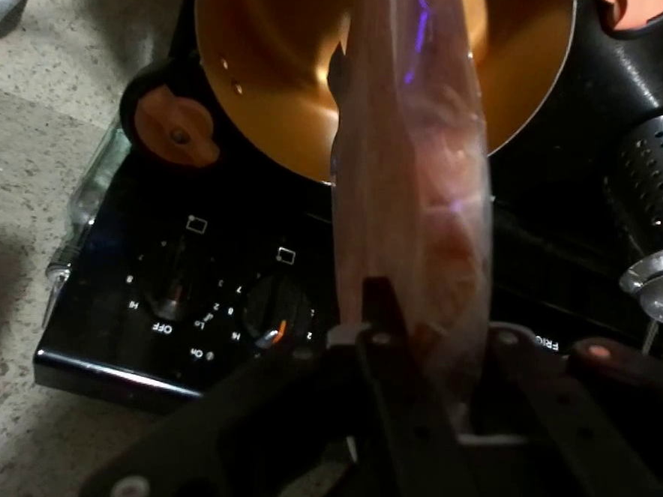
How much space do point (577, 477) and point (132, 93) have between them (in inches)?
13.21

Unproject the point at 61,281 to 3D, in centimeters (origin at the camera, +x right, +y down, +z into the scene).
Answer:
(-22.3, 2.7, 44.6)

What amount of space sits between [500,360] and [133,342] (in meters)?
0.292

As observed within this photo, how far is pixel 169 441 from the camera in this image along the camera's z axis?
0.299 feet

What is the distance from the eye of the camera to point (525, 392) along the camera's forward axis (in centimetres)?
10.0

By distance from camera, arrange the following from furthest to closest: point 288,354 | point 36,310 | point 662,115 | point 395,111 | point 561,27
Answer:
point 662,115 → point 36,310 → point 561,27 → point 395,111 → point 288,354

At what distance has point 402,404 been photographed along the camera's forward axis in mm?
96

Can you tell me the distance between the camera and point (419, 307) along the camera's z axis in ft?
0.422

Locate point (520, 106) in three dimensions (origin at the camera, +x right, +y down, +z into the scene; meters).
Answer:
(0.127, -0.095, 0.376)

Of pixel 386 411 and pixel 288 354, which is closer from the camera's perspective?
pixel 386 411

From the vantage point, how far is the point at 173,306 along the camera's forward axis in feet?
1.196

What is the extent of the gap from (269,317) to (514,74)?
24.9 cm

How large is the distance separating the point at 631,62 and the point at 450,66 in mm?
433

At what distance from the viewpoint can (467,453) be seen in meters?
0.092

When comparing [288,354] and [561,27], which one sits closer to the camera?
[288,354]

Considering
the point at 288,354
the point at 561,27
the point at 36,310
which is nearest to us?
the point at 288,354

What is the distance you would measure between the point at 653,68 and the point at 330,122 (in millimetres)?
286

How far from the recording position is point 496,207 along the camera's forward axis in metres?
0.606

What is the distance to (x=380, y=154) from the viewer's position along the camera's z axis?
15.0cm

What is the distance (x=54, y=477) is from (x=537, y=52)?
1.464ft

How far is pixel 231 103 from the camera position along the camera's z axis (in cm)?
37.7

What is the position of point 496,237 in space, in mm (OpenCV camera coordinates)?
(176, -12, 598)

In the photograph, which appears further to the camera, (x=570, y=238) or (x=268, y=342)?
(x=570, y=238)
